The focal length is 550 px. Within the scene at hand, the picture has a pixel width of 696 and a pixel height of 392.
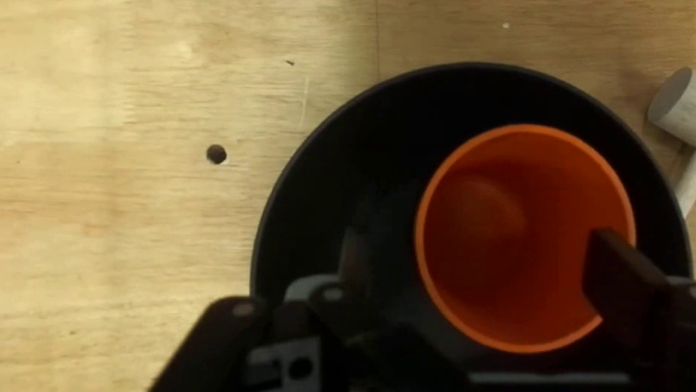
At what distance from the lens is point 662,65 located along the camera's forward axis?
0.895ft

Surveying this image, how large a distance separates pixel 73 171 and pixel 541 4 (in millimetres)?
246

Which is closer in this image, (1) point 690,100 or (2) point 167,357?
(1) point 690,100

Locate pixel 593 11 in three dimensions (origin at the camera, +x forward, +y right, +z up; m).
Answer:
(0.273, 0.126, 0.095)

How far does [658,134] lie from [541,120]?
10.1 centimetres

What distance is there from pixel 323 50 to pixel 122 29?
9.8 cm

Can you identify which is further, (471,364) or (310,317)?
(471,364)

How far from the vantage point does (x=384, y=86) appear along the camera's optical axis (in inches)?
8.18

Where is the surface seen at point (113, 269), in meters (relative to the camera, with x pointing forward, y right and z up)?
(0.273, -0.114, -0.036)

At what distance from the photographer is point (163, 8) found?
10.77 inches

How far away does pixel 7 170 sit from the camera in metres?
0.27

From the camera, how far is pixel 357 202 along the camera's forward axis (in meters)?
0.26

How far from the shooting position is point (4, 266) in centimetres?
27.3

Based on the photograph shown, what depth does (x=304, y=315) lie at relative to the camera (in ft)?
0.39

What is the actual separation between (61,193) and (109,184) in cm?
2.3

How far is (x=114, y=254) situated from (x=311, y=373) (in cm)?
18.9

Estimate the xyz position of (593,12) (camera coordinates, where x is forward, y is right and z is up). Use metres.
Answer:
(0.273, 0.126, 0.094)

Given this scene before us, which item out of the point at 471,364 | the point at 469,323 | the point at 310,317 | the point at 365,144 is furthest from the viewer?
the point at 471,364

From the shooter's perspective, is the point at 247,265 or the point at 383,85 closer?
the point at 383,85

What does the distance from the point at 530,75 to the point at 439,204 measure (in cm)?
8.5

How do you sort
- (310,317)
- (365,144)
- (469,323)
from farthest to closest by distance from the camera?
(365,144), (469,323), (310,317)

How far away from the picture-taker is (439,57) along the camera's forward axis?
0.27 m

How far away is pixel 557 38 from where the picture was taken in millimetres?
273
